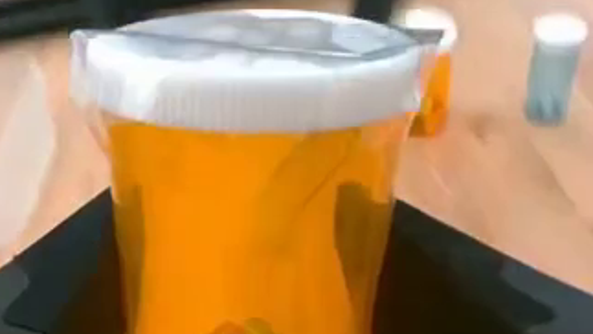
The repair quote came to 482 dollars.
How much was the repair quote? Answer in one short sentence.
The repair quote was 482 dollars.
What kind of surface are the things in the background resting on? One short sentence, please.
They are on a light brown surface that looks like wood.
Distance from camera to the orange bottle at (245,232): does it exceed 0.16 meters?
No.
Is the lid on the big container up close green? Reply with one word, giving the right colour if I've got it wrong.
White
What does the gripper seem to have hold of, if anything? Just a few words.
An orange, white-lidded bottle
